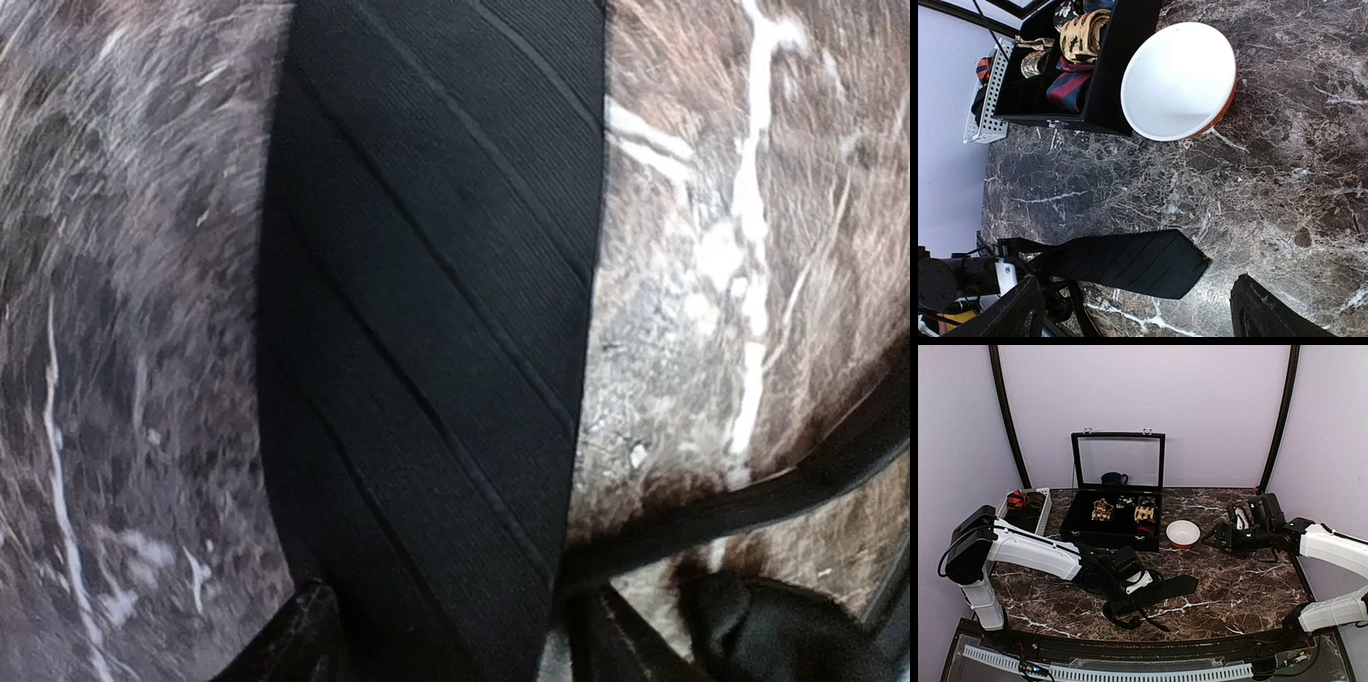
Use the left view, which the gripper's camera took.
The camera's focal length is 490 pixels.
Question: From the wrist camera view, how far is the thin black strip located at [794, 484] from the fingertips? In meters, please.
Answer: 0.081 meters from the fingertips.

